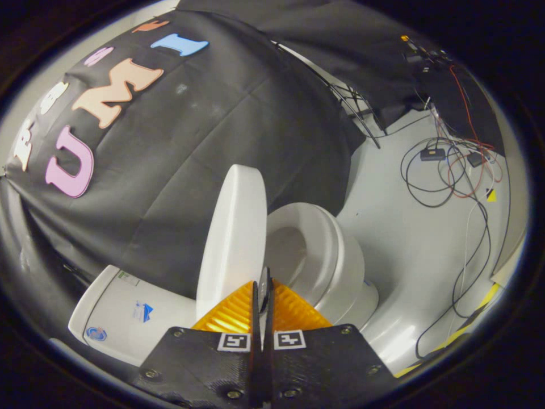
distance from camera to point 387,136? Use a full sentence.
The picture puts point 387,136 at a depth of 0.844 m.
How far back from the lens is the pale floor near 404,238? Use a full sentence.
The pale floor near 404,238 lies at roughly 0.488 m from the camera.
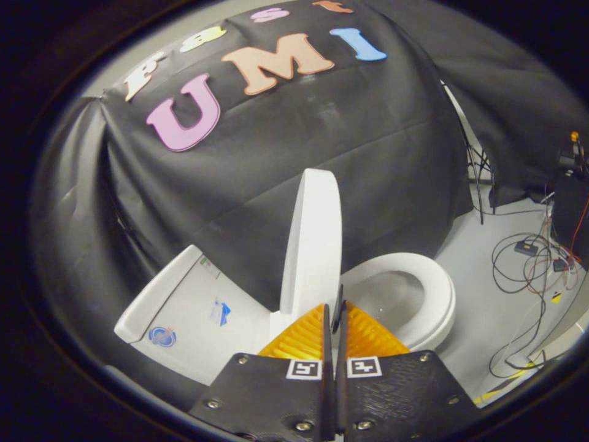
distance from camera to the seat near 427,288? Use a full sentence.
The picture puts the seat near 427,288 at a depth of 0.291 m.
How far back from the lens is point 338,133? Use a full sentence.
Point 338,133 lies at roughly 0.621 m from the camera.
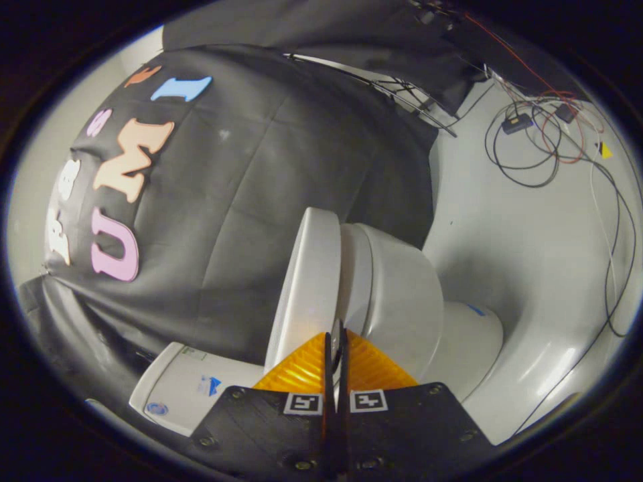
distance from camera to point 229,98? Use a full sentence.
The picture puts point 229,98 at a depth of 0.583 m.
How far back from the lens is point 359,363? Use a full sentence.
Point 359,363 lies at roughly 0.096 m from the camera.
